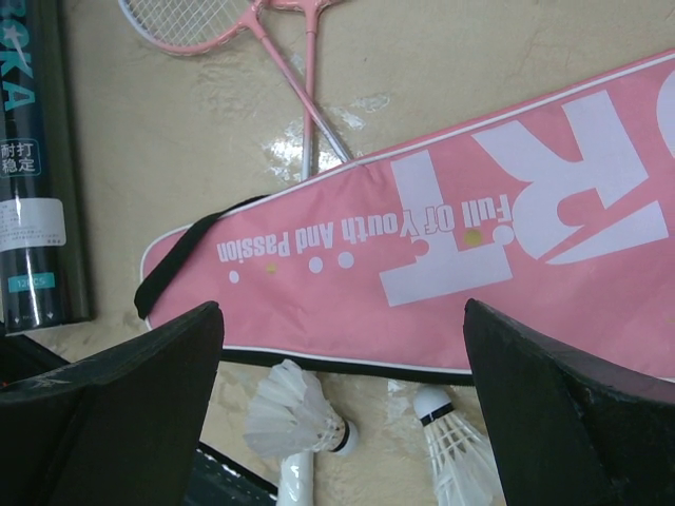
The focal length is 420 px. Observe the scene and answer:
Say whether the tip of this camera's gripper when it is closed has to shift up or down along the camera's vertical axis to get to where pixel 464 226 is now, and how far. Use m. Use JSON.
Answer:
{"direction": "up", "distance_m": 0.040}

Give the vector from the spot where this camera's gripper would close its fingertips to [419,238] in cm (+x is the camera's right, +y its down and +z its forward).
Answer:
(5.0, -3.2, 12.9)

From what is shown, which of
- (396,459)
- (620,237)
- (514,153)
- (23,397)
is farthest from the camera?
(396,459)

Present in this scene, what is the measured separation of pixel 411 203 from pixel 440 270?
50mm

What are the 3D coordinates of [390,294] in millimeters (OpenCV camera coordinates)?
(30, 24, 282)

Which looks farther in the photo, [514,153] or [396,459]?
[396,459]

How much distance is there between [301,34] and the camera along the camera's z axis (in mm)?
349

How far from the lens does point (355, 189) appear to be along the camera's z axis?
29.6 centimetres

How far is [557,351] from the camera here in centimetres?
9.4

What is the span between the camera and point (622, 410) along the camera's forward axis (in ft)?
0.207

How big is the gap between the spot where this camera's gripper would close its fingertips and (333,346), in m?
0.153

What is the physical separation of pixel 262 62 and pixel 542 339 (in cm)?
34.4

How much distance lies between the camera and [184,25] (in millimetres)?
379

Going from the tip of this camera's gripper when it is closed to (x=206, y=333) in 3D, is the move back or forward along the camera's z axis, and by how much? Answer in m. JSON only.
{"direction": "back", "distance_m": 0.021}

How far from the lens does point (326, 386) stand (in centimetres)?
33.7

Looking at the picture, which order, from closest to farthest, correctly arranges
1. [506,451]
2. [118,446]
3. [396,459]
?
[118,446]
[506,451]
[396,459]

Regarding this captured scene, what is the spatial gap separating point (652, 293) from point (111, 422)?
0.279m

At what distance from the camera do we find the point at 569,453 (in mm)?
79

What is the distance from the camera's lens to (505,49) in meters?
0.300

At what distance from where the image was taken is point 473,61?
0.307 metres

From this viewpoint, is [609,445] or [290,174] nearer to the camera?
[609,445]

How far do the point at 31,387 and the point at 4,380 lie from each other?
18.70 inches

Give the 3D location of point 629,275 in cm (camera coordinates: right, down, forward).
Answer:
(16.9, 1.0, 24.4)

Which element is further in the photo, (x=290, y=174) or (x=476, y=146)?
(x=290, y=174)

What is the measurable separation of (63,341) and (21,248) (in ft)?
0.378

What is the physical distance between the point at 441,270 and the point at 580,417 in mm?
199

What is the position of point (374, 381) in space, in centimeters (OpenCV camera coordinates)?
(2.3, 9.5, 32.5)
